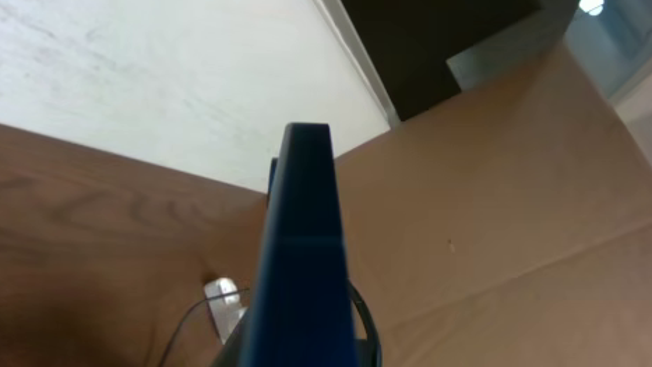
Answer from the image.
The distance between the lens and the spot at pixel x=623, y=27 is 3.10 m.
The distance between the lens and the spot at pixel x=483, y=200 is 0.99 m.
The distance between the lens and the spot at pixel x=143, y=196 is 0.67 m.
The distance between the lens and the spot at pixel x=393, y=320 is 1.01 m.
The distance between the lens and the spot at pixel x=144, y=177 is 0.69 m.
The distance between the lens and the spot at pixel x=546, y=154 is 0.96 m.
